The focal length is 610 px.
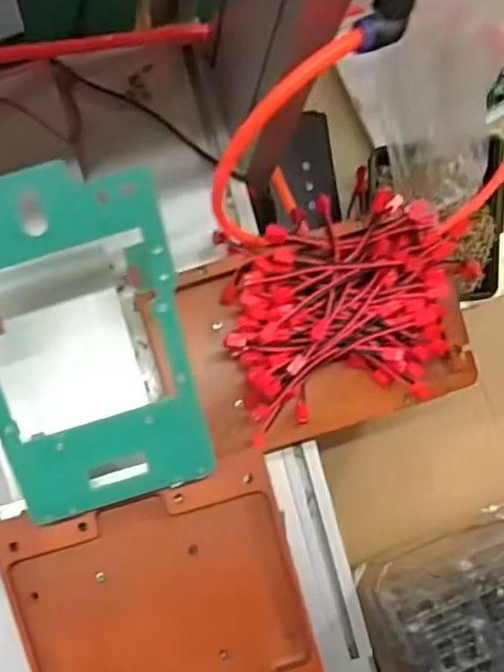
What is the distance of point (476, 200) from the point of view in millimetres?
614

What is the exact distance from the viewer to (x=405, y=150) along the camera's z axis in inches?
24.38

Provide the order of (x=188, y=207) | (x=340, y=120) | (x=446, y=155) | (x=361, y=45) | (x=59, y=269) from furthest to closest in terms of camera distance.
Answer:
(x=340, y=120) > (x=446, y=155) > (x=188, y=207) > (x=59, y=269) > (x=361, y=45)

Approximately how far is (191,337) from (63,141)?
0.17 m

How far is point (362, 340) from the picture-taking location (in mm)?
474

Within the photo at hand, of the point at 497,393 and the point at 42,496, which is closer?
the point at 42,496

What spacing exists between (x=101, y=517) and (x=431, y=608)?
0.886ft

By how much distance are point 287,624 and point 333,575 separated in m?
0.08

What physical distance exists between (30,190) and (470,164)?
16.08 inches

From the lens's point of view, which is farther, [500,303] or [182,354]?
[500,303]

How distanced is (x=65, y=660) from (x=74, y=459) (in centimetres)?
15.3

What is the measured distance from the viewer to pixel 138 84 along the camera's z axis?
519mm

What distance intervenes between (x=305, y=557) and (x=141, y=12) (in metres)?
0.43

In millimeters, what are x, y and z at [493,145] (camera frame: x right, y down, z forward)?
(203, -153, 635)

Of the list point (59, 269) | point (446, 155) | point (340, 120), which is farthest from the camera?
point (340, 120)

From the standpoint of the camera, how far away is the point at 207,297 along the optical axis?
48.8 centimetres

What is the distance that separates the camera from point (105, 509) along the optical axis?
0.40 meters

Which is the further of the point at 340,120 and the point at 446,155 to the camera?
the point at 340,120

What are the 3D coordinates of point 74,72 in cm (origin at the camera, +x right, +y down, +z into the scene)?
(-13.8, -19.0, 51.1)

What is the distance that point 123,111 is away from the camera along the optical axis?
510 millimetres

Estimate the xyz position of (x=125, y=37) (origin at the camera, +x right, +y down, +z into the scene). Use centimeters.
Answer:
(-10.1, -21.6, 52.6)

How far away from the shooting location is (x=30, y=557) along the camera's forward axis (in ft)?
1.28

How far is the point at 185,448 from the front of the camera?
0.40m
